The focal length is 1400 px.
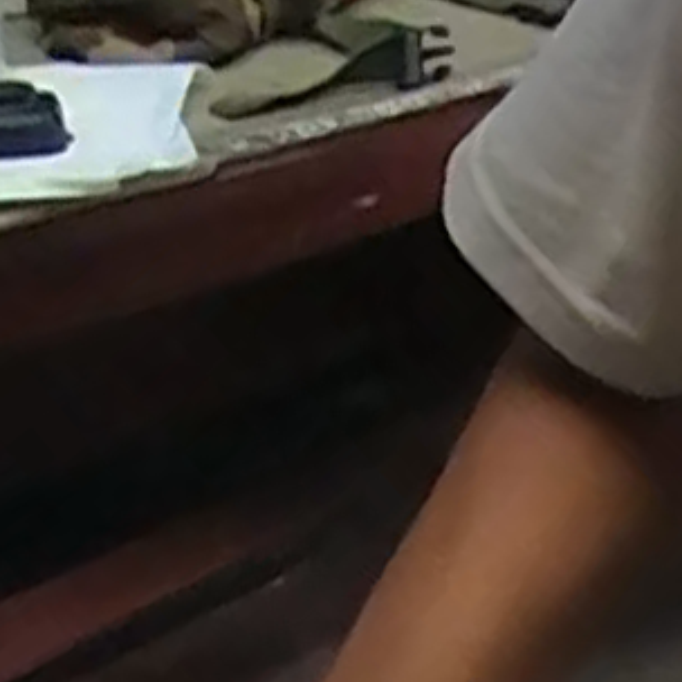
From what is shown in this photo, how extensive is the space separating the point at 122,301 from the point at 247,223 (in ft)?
0.242

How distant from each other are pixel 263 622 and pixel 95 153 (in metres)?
1.027

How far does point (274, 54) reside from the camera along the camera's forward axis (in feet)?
2.639

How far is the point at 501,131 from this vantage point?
42.6 centimetres

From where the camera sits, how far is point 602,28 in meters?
0.401

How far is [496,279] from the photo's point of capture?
1.402 feet

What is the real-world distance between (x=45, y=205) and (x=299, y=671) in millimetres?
999

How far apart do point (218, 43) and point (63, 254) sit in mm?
190

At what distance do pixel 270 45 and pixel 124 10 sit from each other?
0.086m

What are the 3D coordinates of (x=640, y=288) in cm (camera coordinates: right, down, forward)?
(8.4, -1.5, 38.6)

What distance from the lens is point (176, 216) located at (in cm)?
66.9

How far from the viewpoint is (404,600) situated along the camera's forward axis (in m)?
0.391

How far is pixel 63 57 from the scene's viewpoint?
73.7 cm

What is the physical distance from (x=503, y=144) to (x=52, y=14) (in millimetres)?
431

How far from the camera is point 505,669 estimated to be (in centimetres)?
37.5

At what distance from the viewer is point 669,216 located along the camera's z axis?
373 millimetres

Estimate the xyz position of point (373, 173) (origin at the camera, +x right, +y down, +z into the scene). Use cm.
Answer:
(1.8, -8.9, 74.7)

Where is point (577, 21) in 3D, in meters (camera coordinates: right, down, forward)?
(0.069, -0.094, 0.407)
